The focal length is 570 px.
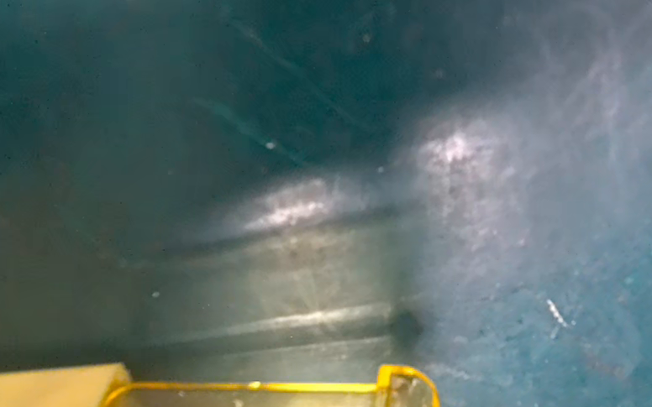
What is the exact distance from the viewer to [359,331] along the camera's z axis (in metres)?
0.10

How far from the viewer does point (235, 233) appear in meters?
0.09

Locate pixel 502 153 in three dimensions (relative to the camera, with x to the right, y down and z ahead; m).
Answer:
(0.027, -0.007, 0.084)

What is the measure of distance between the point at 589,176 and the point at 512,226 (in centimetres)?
1.4

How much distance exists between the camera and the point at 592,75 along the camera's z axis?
0.08 meters

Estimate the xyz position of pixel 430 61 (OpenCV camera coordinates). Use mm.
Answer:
(15, -18, 78)

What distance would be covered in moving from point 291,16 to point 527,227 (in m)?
0.05

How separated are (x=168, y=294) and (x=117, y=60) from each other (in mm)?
38

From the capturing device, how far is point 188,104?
8.2 centimetres

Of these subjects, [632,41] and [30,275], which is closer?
[632,41]

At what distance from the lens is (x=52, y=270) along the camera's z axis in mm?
98

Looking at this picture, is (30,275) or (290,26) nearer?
(290,26)

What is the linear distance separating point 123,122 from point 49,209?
19mm

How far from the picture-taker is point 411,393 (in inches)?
3.95

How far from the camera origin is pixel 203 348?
106mm

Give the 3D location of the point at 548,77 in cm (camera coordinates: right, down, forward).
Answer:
(3.2, -1.7, 7.8)

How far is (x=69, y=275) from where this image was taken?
3.87 inches

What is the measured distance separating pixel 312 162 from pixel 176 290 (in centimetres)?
3.3

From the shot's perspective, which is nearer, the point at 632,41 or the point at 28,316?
the point at 632,41

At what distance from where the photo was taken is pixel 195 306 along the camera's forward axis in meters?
0.10
